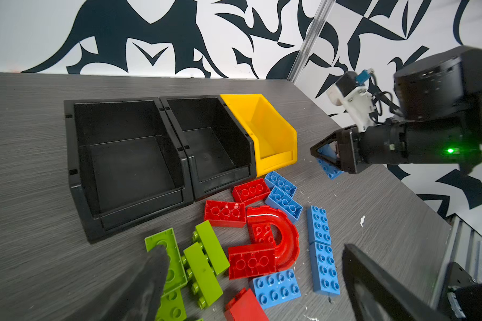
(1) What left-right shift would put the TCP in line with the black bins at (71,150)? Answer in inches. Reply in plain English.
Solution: The horizontal offset in the image from the tool tip to the black bins at (71,150) is 8.3 in to the left.
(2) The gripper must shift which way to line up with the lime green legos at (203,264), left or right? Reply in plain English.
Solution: For alignment with the lime green legos at (203,264), the direction of travel is left.
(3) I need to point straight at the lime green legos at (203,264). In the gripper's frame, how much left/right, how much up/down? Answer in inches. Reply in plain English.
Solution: The alignment correction needed for the lime green legos at (203,264) in gripper coordinates is 2.3 in to the left and 5.0 in down.
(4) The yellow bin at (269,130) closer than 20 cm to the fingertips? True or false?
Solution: False
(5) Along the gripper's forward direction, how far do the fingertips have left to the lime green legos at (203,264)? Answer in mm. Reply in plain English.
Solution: The fingertips would draw even with the lime green legos at (203,264) after a forward move of 80 mm.
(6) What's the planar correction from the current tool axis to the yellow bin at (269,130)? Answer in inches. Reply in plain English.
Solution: To line the gripper up with the yellow bin at (269,130) in its own frame, it should move 1.9 in to the right and 2.5 in down.
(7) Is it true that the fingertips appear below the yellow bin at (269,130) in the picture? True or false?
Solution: True.
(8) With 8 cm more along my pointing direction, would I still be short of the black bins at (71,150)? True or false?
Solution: True
